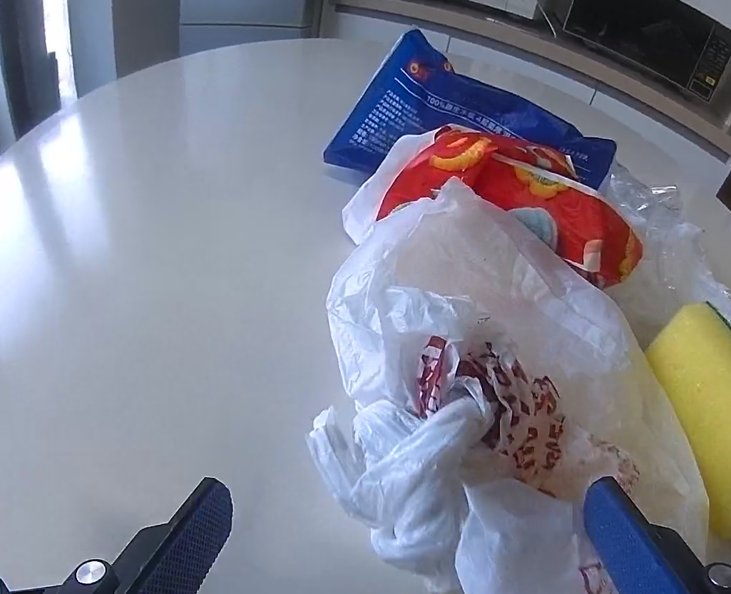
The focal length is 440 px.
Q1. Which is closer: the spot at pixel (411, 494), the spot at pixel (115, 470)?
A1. the spot at pixel (411, 494)

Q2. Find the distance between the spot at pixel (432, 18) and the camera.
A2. approximately 992 millimeters

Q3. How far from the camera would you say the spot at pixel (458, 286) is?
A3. approximately 136 millimeters

